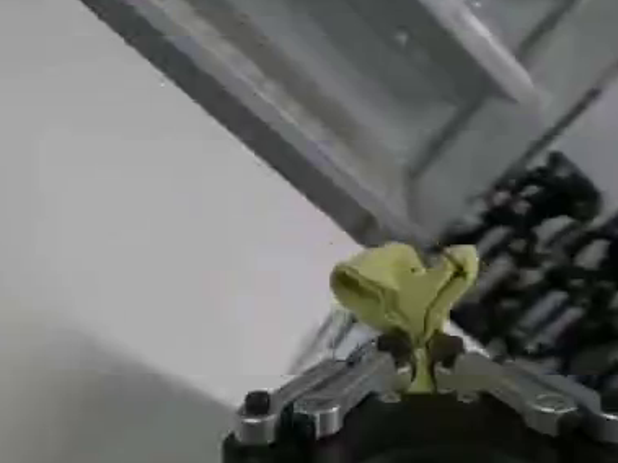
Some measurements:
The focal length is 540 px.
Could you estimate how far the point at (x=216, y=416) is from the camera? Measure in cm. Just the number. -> 32.5
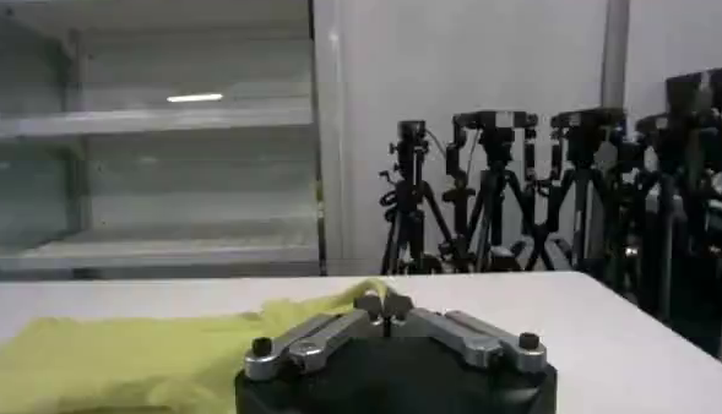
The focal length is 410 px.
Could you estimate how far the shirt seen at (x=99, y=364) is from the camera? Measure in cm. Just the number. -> 41.0
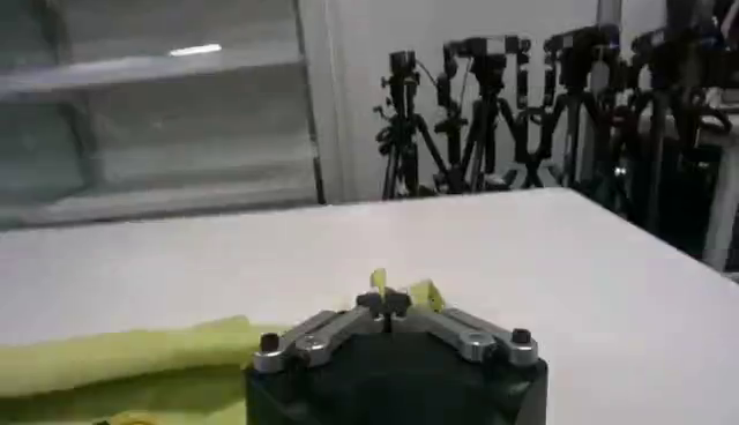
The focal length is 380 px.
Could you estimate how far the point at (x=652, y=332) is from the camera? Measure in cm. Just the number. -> 28.1
